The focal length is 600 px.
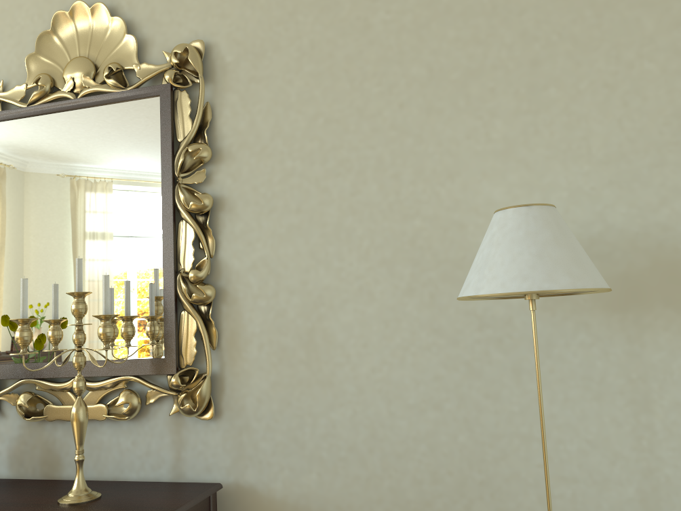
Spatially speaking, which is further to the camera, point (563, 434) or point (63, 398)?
point (63, 398)

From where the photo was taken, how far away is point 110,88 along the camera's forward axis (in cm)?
227

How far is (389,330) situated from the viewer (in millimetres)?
1958

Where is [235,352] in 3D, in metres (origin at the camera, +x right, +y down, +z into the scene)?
(-0.37, 0.34, 2.09)

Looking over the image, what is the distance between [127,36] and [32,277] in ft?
3.22

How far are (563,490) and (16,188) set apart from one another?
2209 mm

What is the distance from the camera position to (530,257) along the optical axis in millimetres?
1428

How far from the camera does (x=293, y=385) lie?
2.02 meters

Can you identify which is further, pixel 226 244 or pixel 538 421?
pixel 226 244

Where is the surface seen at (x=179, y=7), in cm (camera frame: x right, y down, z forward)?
(-61, -94, 228)

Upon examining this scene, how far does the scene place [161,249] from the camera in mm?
2141

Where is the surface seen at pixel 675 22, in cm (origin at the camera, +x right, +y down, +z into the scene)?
(101, -71, 183)

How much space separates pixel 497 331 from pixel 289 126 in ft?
3.25

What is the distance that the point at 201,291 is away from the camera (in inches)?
84.0

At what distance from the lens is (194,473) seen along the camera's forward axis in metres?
2.08

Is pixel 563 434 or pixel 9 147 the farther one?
pixel 9 147

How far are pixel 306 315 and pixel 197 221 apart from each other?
20.7 inches

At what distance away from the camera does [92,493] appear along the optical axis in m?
1.87

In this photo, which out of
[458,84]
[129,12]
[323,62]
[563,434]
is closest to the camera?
[563,434]

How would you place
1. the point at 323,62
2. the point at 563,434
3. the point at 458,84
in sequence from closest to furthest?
1. the point at 563,434
2. the point at 458,84
3. the point at 323,62

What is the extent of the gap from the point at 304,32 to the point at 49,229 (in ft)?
3.94

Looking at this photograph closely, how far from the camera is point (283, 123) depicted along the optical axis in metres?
2.12

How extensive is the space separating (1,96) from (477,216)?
76.5 inches
